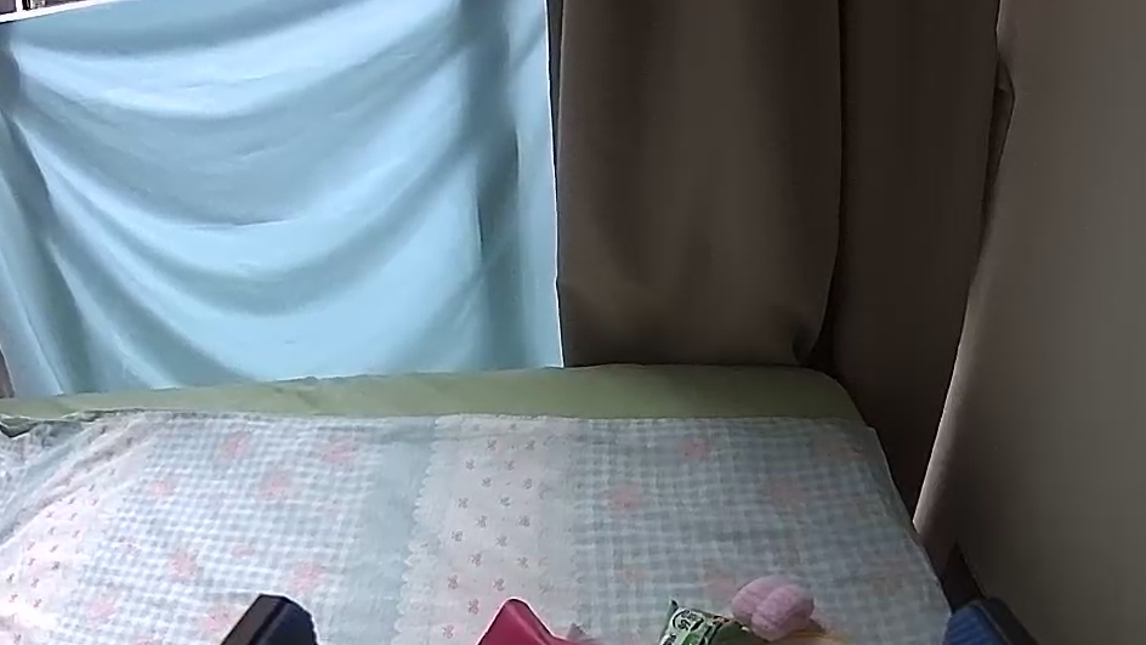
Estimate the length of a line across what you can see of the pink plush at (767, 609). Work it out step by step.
Physical size ≈ 6.9 cm
Opposite edges: (738, 621), (810, 592)
Apparent size = sqrt((810 - 738)^2 + (621 - 592)^2) = 78 px
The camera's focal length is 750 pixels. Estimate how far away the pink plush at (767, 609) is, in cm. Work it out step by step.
Distance from the camera = focal length * physical size / apparent size = 750 * 6.9 / 78 = 66.3 cm
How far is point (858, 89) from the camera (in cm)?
83.0
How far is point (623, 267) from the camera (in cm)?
97.6
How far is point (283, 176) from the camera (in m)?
1.076
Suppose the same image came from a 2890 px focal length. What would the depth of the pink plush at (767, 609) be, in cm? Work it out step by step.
Distance from the camera = focal length * physical size / apparent size = 2890 * 6.9 / 78 = 255.7 cm
